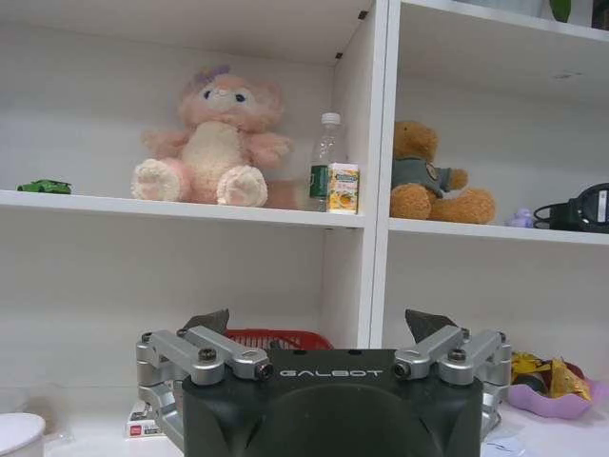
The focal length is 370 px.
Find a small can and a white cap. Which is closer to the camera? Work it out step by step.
Small can: pixel (343, 175), depth ≈ 57.3 cm
White cap: pixel (328, 118), depth ≈ 64.3 cm
Depths: 57.3 < 64.3
Closer: small can
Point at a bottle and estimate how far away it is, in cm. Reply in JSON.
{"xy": [328, 151], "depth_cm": 63.6}
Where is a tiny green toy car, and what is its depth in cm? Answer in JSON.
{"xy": [48, 186], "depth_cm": 52.4}
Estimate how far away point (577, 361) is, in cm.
89.1
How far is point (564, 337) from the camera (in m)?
0.88
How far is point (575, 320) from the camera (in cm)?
88.9
